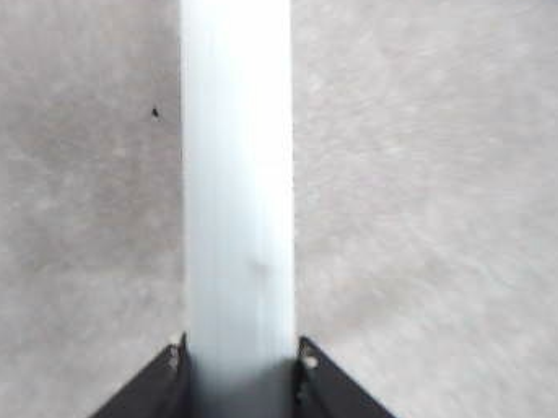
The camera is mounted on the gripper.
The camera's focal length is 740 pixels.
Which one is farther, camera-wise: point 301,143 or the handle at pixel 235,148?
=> point 301,143
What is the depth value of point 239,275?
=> 11.4 centimeters
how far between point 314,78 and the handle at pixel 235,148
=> 19.2 centimeters
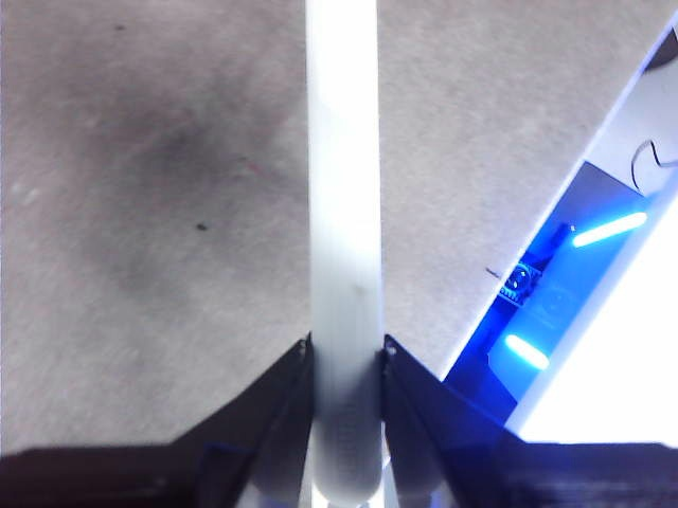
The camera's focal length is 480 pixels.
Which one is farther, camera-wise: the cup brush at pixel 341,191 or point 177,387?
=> point 177,387
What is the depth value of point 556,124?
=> 25.7 centimeters
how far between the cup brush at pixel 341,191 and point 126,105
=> 20.6 centimeters
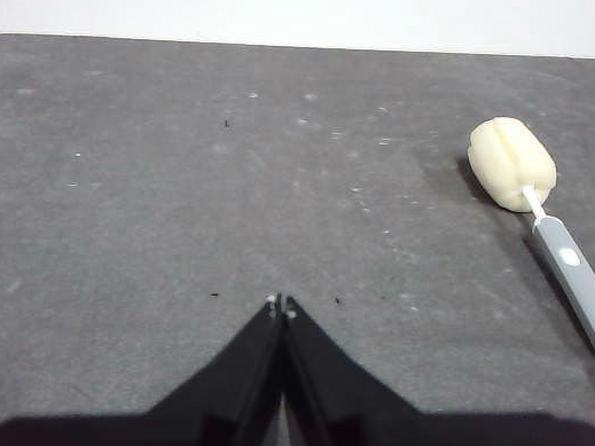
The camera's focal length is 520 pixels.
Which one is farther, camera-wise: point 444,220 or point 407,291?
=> point 444,220
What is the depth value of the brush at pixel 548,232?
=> 35.2 centimeters
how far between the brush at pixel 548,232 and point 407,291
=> 11.0 centimeters
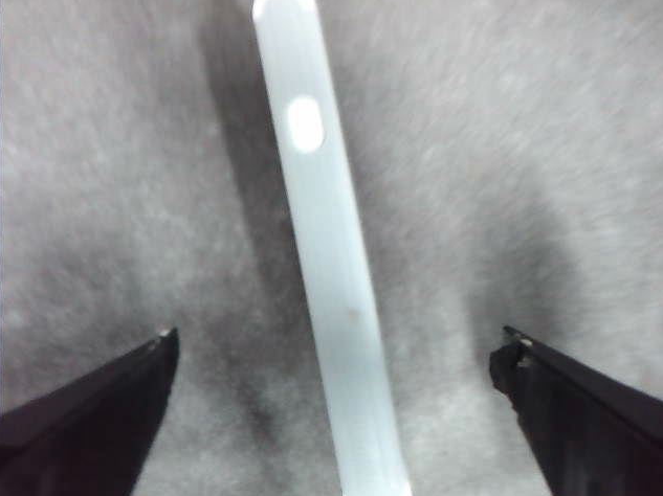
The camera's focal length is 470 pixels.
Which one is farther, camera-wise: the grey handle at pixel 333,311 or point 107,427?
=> the grey handle at pixel 333,311
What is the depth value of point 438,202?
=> 15.5 centimeters
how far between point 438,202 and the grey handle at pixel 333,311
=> 5.2 centimeters
